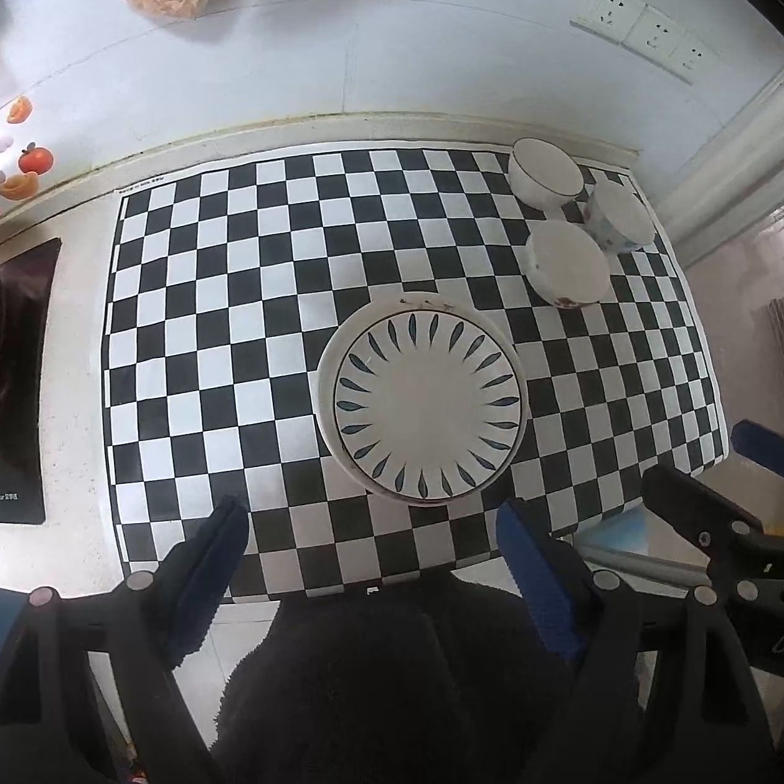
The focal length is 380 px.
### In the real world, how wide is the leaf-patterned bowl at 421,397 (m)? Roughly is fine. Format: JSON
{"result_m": 0.20}

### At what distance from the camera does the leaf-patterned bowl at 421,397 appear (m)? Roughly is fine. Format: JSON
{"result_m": 0.35}

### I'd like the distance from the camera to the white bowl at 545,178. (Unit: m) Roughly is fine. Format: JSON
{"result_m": 0.40}

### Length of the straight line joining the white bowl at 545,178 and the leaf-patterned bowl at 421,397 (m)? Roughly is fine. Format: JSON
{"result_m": 0.34}

